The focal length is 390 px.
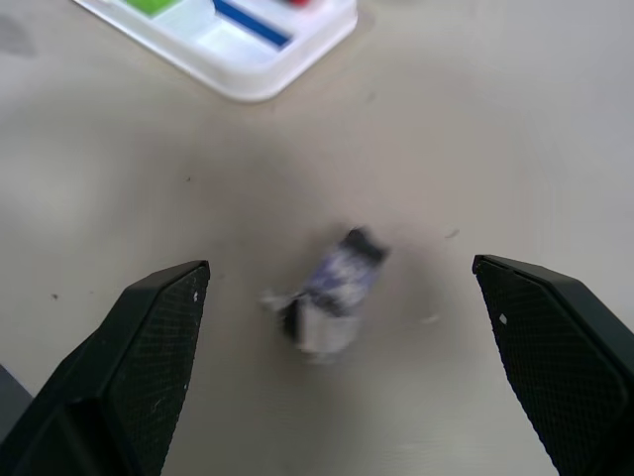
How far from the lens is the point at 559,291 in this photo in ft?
0.235

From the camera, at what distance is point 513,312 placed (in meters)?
0.084

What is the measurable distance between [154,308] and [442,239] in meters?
0.104

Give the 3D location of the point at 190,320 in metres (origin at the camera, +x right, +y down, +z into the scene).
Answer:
(-0.027, 0.019, 0.087)

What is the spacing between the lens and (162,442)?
0.228ft

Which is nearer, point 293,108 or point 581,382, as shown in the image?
point 581,382

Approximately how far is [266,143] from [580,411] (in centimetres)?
14.3

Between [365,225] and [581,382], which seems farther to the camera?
[365,225]

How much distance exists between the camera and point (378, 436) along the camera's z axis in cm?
10.4

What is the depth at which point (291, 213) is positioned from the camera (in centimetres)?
15.1

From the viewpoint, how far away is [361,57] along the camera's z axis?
0.192 metres

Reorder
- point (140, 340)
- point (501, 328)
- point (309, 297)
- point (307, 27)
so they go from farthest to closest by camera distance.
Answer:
point (307, 27) → point (309, 297) → point (501, 328) → point (140, 340)

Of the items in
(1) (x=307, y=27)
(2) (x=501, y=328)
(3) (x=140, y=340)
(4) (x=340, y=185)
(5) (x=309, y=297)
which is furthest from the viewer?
(1) (x=307, y=27)

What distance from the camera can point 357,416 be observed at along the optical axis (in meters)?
0.108

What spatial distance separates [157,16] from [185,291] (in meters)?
0.164

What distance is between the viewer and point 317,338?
0.123 metres

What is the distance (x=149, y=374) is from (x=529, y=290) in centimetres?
7.3

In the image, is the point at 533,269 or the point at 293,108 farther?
the point at 293,108

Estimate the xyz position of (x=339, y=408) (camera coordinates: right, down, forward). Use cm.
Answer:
(0.8, 4.9, 11.0)

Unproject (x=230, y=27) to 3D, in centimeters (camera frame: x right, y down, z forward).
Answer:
(-4.1, -10.3, 19.1)

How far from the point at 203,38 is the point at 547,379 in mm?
194

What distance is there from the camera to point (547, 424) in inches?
2.80

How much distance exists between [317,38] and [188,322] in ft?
0.506
